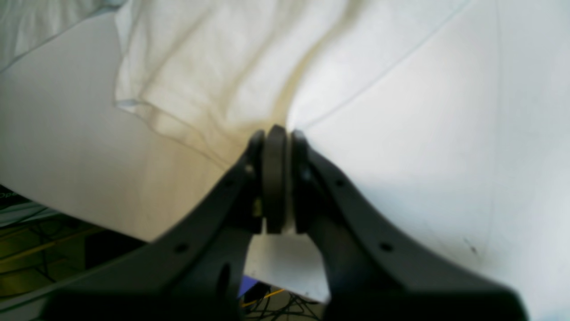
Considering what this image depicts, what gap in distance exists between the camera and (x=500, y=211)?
105mm

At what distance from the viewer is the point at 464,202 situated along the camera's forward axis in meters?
0.11

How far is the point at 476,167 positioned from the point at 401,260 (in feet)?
0.27

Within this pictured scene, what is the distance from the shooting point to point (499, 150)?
10.4 cm

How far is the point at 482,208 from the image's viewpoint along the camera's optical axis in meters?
0.11

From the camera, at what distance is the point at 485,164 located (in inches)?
4.19

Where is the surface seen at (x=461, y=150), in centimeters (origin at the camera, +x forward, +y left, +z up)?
(11.0, -7.9, 0.5)

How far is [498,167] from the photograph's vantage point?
105 millimetres

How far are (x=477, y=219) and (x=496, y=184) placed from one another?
1.8 cm

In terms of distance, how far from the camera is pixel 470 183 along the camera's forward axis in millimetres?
109

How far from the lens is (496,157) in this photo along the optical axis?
0.343ft

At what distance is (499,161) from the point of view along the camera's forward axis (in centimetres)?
10.4

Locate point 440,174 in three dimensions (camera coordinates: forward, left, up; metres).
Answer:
(0.113, -0.071, -0.006)

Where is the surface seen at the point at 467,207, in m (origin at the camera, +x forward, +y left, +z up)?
(0.110, -0.082, -0.021)
